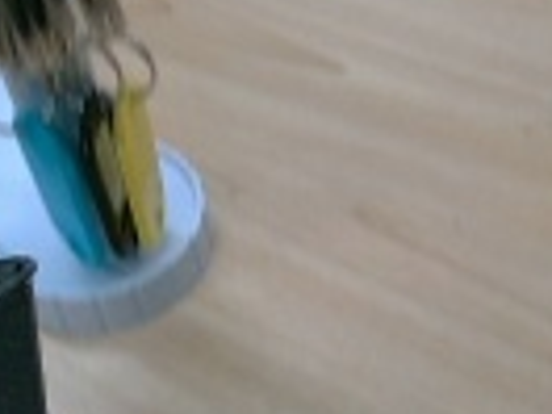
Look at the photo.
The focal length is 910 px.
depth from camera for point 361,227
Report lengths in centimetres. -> about 25.4 centimetres
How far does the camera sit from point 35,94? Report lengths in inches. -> about 7.8 inches
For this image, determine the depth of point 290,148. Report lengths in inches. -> about 11.0 inches
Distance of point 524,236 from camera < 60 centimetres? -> yes
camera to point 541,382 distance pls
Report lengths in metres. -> about 0.216 metres
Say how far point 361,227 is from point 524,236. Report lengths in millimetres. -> about 45 millimetres
